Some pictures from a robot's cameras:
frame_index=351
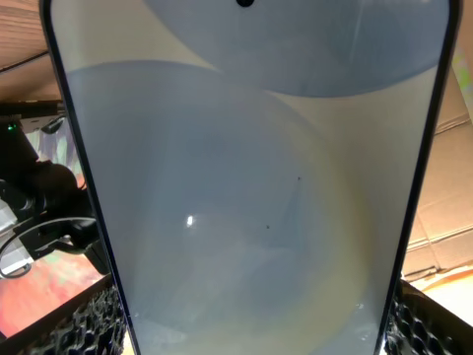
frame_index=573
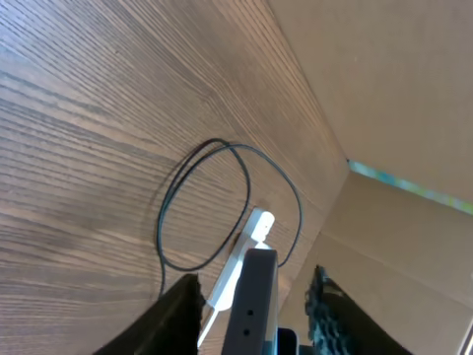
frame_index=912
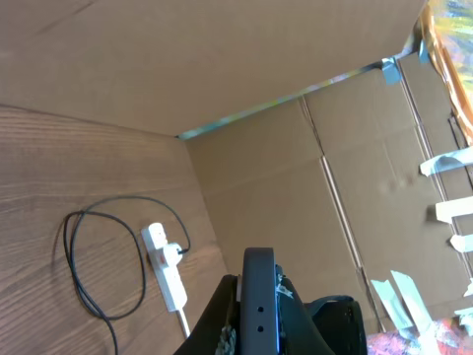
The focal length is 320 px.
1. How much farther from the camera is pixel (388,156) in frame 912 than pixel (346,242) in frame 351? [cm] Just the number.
88.7
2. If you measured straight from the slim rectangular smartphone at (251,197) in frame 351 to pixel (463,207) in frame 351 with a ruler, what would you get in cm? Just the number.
101.9
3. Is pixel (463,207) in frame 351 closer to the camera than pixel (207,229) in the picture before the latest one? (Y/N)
N
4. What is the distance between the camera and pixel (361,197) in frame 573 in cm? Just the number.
91.9
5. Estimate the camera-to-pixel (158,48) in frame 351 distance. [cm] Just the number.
6.2
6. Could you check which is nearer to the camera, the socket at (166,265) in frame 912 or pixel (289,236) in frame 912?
socket at (166,265) in frame 912
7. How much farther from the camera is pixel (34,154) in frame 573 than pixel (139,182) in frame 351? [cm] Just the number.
23.0
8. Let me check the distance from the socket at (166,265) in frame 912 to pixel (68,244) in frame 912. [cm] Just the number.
22.3
